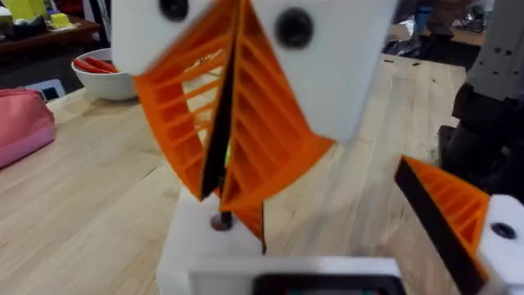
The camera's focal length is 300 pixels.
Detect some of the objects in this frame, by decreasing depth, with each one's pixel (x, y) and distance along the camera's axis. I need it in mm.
- red chili pepper: [100, 64]; 594 mm
- red chili pepper: [78, 63]; 565 mm
- white bowl: [118, 86]; 547 mm
- pink pouch: [26, 124]; 441 mm

